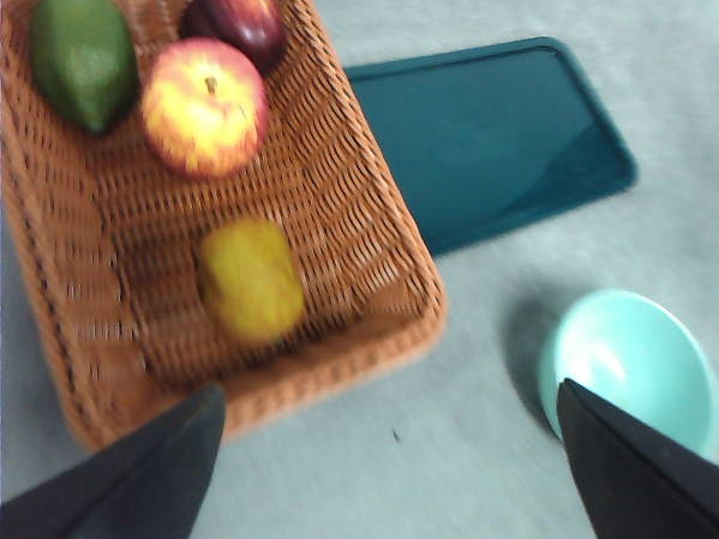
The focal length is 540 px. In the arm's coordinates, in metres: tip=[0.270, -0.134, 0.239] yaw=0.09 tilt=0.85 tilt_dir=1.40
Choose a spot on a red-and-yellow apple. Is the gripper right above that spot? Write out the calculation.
Red-and-yellow apple: pixel (203, 106)
Where the gripper would land: (290, 481)
Gap right in the picture: about -0.069 m
Gap up in the picture: about 0.177 m
Picture right, in the arm's axes = (cos(yaw), sin(yaw)) = (cos(0.09), sin(0.09)) = (0.996, 0.090)
Picture up, in the arm's axes = (-sin(yaw), cos(yaw)) = (-0.090, 0.996)
Move = gap right * picture right + gap up * picture up = -0.069 * (0.996, 0.090) + 0.177 * (-0.090, 0.996) = (-0.085, 0.170) m
Target = tip + move = (0.270, -0.134) + (-0.085, 0.170) = (0.185, 0.036) m
Distance to move = sqrt((-0.085)^2 + 0.170^2) = 0.190 m
Lined up (within 0.02 m)? 0.190 >= 0.02, so no
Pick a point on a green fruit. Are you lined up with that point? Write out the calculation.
Green fruit: pixel (83, 55)
Where the gripper would land: (290, 481)
Gap right in the picture: about -0.136 m
Gap up in the picture: about 0.206 m
Picture right, in the arm's axes = (cos(yaw), sin(yaw)) = (cos(0.09), sin(0.09)) = (0.996, 0.090)
Picture up, in the arm's axes = (-sin(yaw), cos(yaw)) = (-0.090, 0.996)
Move = gap right * picture right + gap up * picture up = -0.136 * (0.996, 0.090) + 0.206 * (-0.090, 0.996) = (-0.154, 0.193) m
Target = tip + move = (0.270, -0.134) + (-0.154, 0.193) = (0.116, 0.059) m
Distance to move = sqrt((-0.154)^2 + 0.193^2) = 0.247 m
Lined up (within 0.02 m)? 0.247 >= 0.02, so no
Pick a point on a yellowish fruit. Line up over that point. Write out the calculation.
Yellowish fruit: pixel (249, 280)
Where the gripper would land: (290, 481)
Gap right in the picture: about -0.036 m
Gap up in the picture: about 0.092 m
Picture right, in the arm's axes = (cos(yaw), sin(yaw)) = (cos(0.09), sin(0.09)) = (0.996, 0.090)
Picture up, in the arm's axes = (-sin(yaw), cos(yaw)) = (-0.090, 0.996)
Move = gap right * picture right + gap up * picture up = -0.036 * (0.996, 0.090) + 0.092 * (-0.090, 0.996) = (-0.044, 0.088) m
Target = tip + move = (0.270, -0.134) + (-0.044, 0.088) = (0.226, -0.046) m
Distance to move = sqrt((-0.044)^2 + 0.088^2) = 0.098 m
Lined up to begin with (within 0.02 m)? 0.098 >= 0.02, so no
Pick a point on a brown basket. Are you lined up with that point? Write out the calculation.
Brown basket: pixel (359, 216)
Where the gripper would land: (290, 481)
Gap right in the picture: about 0.026 m
Gap up in the picture: about 0.150 m
Picture right, in the arm's axes = (cos(yaw), sin(yaw)) = (cos(0.09), sin(0.09)) = (0.996, 0.090)
Picture up, in the arm's axes = (-sin(yaw), cos(yaw)) = (-0.090, 0.996)
Move = gap right * picture right + gap up * picture up = 0.026 * (0.996, 0.090) + 0.150 * (-0.090, 0.996) = (0.012, 0.152) m
Target = tip + move = (0.270, -0.134) + (0.012, 0.152) = (0.282, 0.018) m
Distance to move = sqrt(0.012^2 + 0.152^2) = 0.152 m
Lined up (within 0.02 m)? 0.152 >= 0.02, so no
